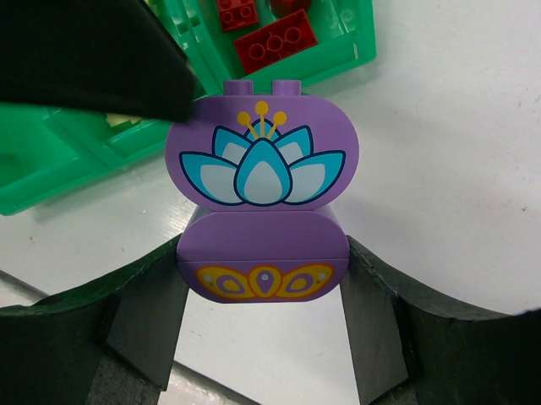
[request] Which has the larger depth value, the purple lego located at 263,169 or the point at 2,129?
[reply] point at 2,129
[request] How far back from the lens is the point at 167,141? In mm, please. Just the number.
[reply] 105
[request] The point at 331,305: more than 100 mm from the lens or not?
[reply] Yes.
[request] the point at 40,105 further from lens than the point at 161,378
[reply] No.
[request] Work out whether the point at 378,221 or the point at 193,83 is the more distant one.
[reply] point at 378,221
